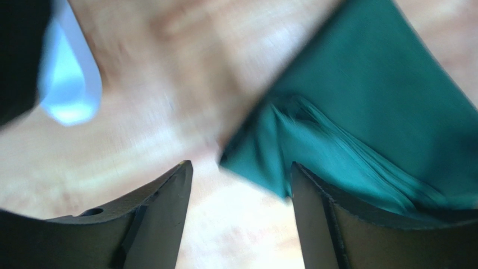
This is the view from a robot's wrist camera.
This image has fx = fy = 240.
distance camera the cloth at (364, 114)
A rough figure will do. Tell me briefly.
Along the camera's viewing axis, the cloth at (364, 114) is 8 in out.
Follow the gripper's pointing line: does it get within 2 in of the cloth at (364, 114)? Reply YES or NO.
NO
